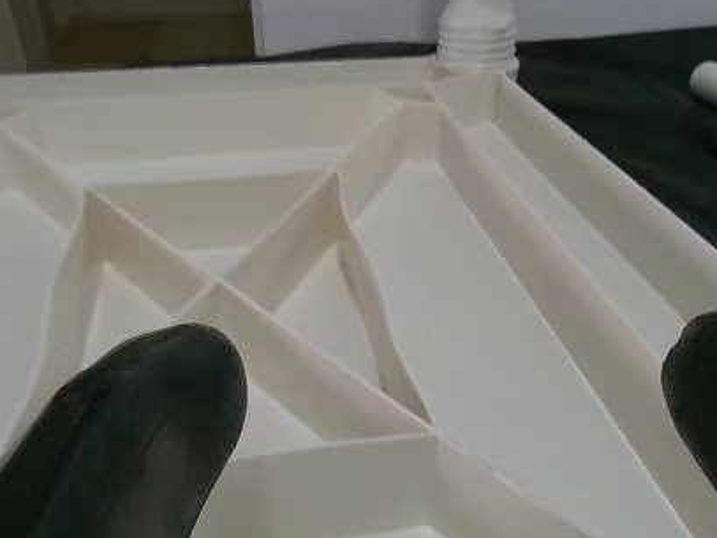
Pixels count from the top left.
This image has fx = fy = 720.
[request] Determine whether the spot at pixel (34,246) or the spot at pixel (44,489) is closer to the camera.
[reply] spot at pixel (44,489)
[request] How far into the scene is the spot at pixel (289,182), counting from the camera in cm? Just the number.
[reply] 31.4
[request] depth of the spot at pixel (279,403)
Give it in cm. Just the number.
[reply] 22.2
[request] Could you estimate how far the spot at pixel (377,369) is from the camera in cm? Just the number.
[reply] 24.2
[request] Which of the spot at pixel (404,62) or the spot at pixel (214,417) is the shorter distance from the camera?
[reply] spot at pixel (214,417)
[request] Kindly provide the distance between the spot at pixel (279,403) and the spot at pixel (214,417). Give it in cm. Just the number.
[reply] 13.1
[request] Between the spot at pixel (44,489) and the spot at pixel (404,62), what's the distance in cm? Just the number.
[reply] 41.1
